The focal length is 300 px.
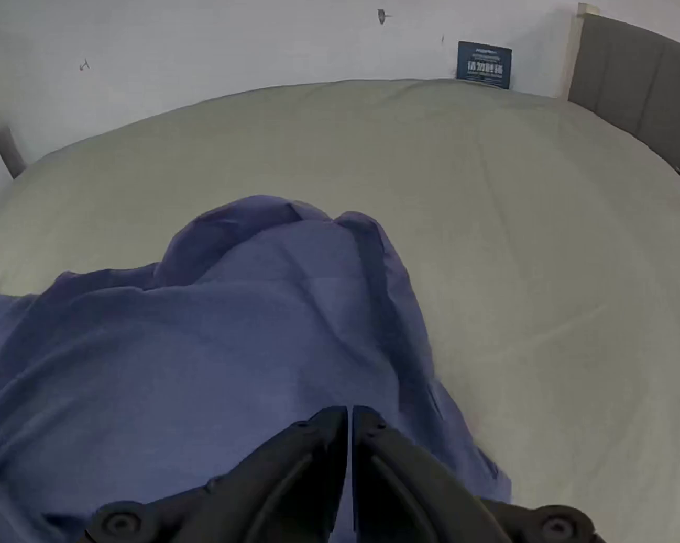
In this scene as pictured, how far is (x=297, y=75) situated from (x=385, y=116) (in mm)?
450

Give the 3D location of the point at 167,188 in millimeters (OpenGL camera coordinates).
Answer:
(-236, 114, -354)

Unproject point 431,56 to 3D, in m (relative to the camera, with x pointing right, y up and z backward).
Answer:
(0.255, 0.616, -0.679)

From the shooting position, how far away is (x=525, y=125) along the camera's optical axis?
429mm

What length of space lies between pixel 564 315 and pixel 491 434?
114 millimetres

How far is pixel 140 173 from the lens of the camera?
0.41 metres

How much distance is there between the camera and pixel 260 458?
0.222 ft

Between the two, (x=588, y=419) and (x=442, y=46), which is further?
(x=442, y=46)

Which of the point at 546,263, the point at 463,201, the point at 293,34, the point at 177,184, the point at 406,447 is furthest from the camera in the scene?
the point at 293,34

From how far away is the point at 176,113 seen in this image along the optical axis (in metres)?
0.69

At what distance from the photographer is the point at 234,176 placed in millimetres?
350

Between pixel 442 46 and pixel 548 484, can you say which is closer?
pixel 548 484

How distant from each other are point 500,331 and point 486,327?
0.01m

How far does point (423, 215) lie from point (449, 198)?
44 mm

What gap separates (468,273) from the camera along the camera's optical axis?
22.1 centimetres

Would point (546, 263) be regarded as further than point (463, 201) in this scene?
No

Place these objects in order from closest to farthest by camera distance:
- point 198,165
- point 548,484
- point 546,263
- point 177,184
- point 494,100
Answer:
1. point 548,484
2. point 546,263
3. point 177,184
4. point 198,165
5. point 494,100

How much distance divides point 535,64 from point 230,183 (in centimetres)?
95.7

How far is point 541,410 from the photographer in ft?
0.48

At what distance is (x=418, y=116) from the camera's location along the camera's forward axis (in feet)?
1.49

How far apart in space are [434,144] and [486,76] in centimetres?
61.1

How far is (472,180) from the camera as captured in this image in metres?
0.31

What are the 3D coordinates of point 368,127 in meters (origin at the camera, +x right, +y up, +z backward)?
(0.042, 0.221, -0.423)
